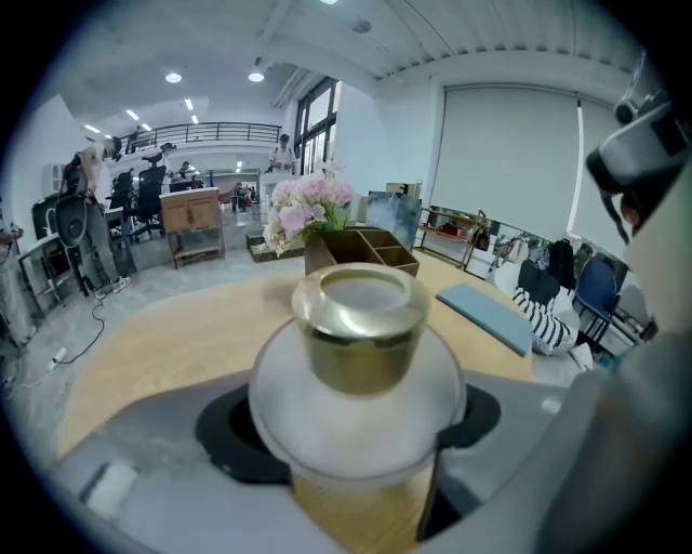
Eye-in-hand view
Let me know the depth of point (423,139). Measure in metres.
1.532 metres

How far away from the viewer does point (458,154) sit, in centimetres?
141.6 centimetres

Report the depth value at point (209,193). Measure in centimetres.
114.0 centimetres

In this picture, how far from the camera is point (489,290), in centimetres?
41.1 centimetres

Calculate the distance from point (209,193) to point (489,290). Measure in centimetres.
207.0 centimetres

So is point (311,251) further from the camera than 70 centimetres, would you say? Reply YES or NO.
NO

